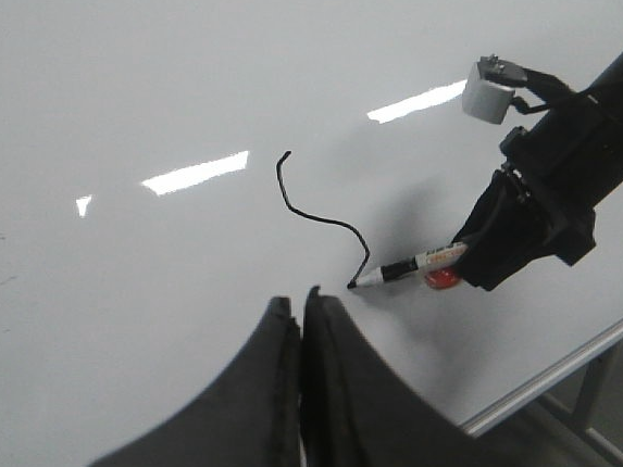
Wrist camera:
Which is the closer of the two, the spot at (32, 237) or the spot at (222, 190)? The spot at (32, 237) is closer to the camera.
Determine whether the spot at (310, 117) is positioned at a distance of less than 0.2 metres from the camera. No.
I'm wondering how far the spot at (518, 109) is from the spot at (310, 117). Roughly 0.16 metres.
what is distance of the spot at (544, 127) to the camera Its depth is about 0.34 metres.
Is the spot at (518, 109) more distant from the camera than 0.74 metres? No.
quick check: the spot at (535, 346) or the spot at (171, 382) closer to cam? The spot at (171, 382), I think.
